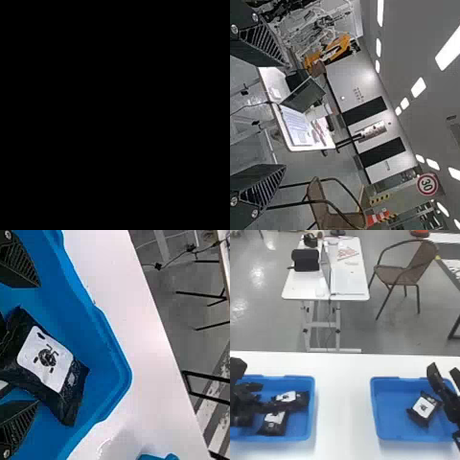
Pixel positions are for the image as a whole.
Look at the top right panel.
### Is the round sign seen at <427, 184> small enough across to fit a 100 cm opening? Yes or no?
yes

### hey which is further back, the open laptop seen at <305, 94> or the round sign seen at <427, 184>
the round sign

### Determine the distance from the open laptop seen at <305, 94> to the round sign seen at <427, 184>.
4.085 m

